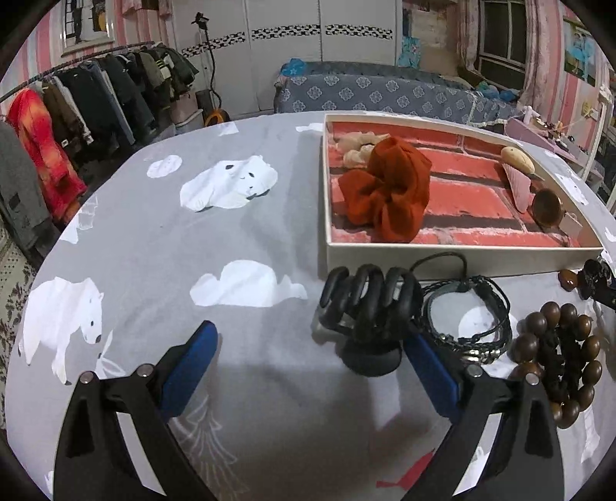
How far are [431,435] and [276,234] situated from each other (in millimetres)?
165

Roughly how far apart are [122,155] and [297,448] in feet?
5.735

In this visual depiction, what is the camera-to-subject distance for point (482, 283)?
0.418 ft

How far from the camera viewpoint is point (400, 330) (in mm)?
90

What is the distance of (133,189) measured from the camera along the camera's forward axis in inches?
9.67

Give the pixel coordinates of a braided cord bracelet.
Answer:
(466, 320)

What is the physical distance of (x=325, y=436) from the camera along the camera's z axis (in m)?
0.088

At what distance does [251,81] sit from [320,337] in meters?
3.374

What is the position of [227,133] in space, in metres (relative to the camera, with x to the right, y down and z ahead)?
(-0.130, -0.191, 0.330)

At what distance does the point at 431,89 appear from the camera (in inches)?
41.31

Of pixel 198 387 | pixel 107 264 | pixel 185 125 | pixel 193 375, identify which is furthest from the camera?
pixel 185 125

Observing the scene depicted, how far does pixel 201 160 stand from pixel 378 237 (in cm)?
24.6

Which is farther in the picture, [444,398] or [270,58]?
[270,58]

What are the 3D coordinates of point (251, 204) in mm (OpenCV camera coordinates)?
(-49, -43, 200)

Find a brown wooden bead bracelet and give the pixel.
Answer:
(558, 355)

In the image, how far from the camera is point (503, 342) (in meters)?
0.099

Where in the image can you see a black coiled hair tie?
(370, 305)

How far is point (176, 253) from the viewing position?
168 mm

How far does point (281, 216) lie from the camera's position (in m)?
0.187

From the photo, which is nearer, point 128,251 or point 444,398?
point 444,398
